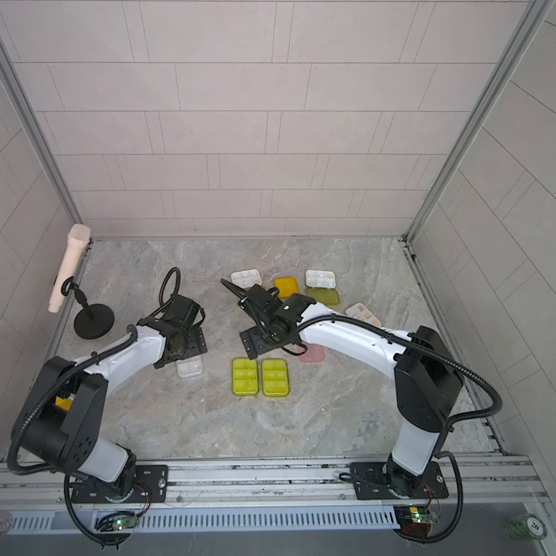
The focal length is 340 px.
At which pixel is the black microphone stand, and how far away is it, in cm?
(95, 318), 101.3 cm
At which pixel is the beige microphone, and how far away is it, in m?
(79, 235), 0.794 m
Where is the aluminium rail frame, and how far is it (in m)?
(195, 485), 0.743 m
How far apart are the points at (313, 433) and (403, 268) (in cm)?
63.5
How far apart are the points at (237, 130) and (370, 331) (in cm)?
68.2
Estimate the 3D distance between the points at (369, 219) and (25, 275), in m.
1.097
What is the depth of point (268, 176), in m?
1.085
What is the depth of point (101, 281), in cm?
110.0
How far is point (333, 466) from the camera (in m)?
0.773
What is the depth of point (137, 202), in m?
1.147
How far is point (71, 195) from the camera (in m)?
1.112
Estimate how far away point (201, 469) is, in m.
0.765
